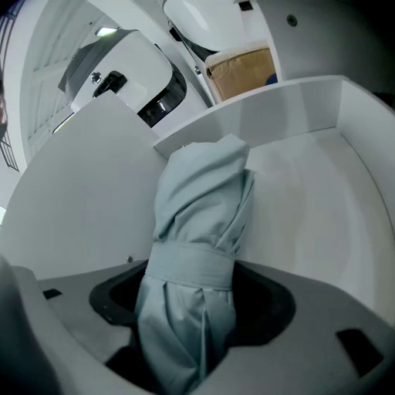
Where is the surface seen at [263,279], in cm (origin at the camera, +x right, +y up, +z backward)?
(3.4, -4.2, -4.8)

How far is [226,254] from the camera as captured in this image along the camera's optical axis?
0.068m

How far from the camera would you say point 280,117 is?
11.6cm

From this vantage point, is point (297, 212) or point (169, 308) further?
point (297, 212)

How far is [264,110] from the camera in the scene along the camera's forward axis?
113 mm

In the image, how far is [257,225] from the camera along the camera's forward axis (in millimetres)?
127

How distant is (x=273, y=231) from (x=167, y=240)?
4.53 inches

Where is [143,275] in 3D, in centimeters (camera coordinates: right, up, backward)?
(-3.5, -5.0, -6.2)

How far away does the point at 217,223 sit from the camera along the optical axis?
0.068 m

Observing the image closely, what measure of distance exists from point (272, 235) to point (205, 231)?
0.314ft

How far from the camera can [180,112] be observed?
467 mm

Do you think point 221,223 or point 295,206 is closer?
point 221,223

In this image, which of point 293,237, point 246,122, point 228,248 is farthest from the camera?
point 246,122

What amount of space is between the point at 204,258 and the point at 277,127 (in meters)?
0.180

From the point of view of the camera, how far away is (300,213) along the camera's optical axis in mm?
106

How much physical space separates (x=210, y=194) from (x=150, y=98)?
1.828ft

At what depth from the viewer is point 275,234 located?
113 millimetres
